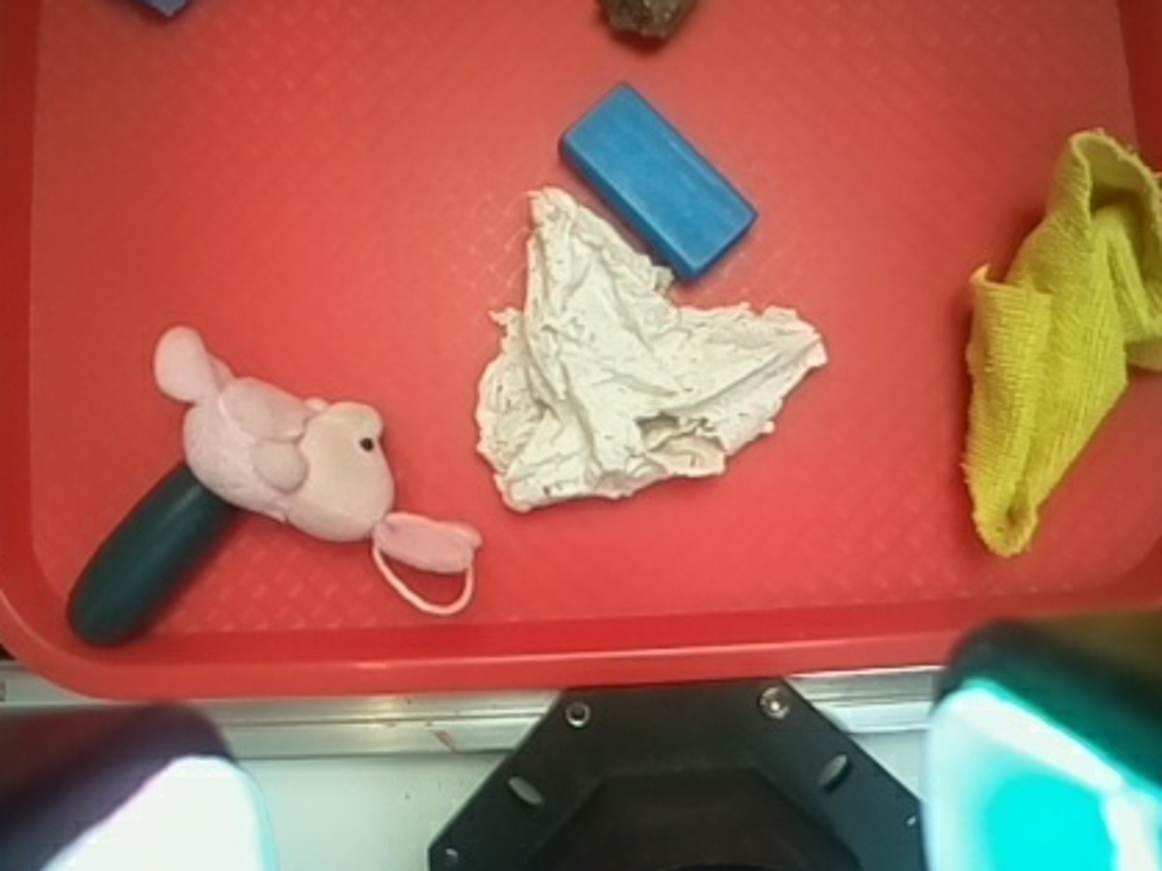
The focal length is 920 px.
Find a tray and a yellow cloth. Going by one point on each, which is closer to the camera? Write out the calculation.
Tray: pixel (930, 6), depth ≈ 30.7 cm
Yellow cloth: pixel (1074, 325), depth ≈ 26.5 cm
Compare the depths: 26.5 < 30.7
Closer to the camera: yellow cloth
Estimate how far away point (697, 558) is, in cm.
29.0
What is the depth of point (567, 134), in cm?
28.6
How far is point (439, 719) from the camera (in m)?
0.289
